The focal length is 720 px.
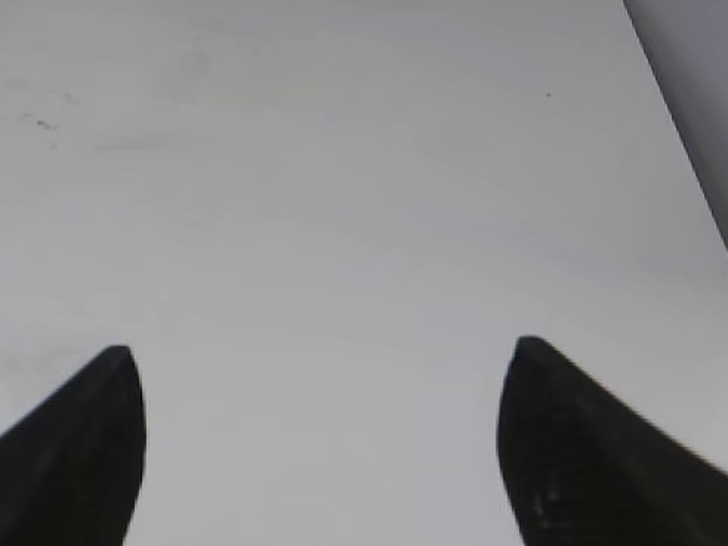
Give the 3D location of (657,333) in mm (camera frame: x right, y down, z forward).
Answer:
(155, 32, 394)

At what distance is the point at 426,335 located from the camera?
0.371 m

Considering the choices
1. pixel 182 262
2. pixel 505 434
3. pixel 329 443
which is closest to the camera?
pixel 505 434

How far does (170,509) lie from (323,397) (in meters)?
0.083

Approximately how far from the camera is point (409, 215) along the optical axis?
1.366ft

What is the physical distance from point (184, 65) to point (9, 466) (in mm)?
418

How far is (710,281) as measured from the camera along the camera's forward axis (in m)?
0.421

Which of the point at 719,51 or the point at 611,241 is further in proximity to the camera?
the point at 719,51

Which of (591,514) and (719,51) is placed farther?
(719,51)

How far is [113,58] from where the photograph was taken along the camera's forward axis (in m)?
0.457

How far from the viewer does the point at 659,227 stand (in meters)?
0.441

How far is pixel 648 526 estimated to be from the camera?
0.076m

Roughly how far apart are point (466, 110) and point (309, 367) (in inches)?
8.65

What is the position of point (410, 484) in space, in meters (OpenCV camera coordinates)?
(0.020, 0.093, 0.325)

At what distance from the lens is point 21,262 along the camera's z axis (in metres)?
0.358

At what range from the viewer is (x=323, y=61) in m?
0.485

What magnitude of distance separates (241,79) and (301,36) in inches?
2.47

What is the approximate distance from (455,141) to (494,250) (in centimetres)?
8.7

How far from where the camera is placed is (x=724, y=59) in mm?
504

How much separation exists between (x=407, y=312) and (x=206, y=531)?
0.474ft

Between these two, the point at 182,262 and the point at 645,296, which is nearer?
the point at 182,262

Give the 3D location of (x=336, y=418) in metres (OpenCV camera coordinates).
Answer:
(-0.013, 0.067, 0.337)

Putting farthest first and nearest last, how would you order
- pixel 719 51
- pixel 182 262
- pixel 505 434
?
pixel 719 51 → pixel 182 262 → pixel 505 434
